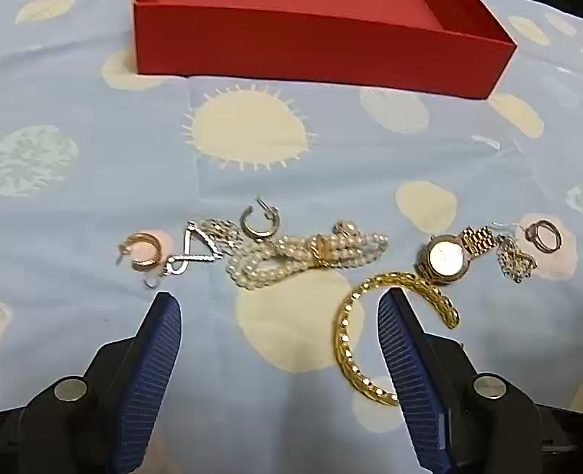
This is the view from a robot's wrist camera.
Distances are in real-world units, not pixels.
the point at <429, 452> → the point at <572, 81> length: 39.8 cm
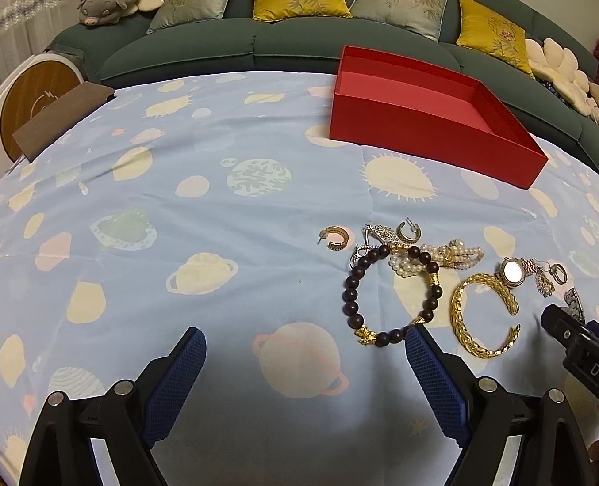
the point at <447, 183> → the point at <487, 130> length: 19.8 cm
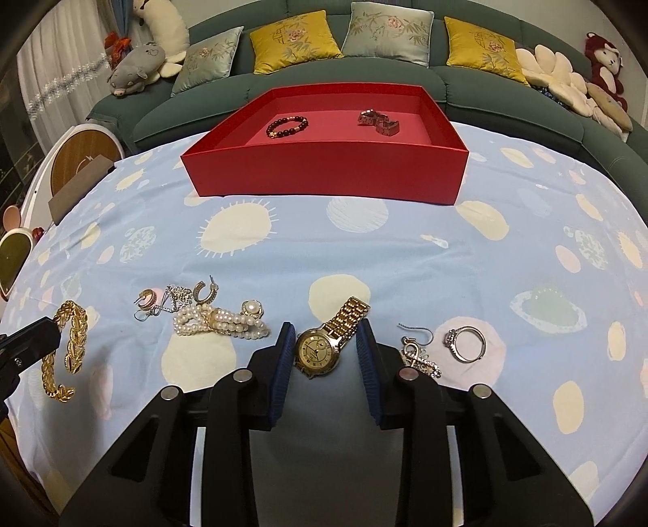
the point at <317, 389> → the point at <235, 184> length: 18.0 cm
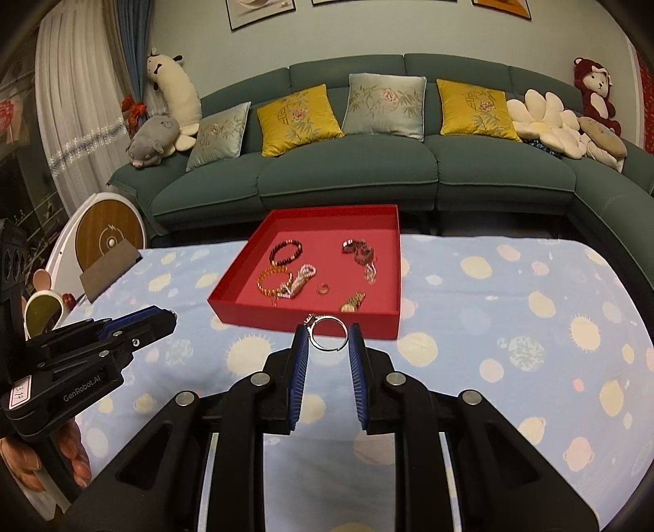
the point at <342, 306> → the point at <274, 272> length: 14.0 cm
